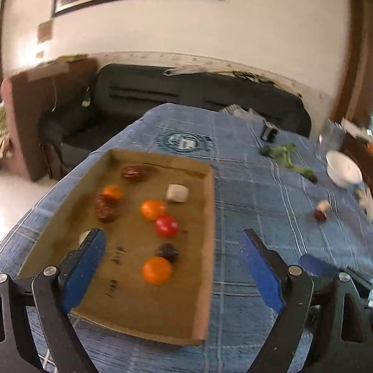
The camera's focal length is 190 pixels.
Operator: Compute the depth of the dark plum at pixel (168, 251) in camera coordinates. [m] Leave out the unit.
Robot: 0.220
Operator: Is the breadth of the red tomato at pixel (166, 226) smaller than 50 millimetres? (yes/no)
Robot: yes
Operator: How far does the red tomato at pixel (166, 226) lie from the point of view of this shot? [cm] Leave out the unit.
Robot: 24.6
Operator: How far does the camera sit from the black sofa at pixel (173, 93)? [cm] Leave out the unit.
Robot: 135.5
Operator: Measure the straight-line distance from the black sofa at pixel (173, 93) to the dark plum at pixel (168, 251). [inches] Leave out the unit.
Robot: 53.1
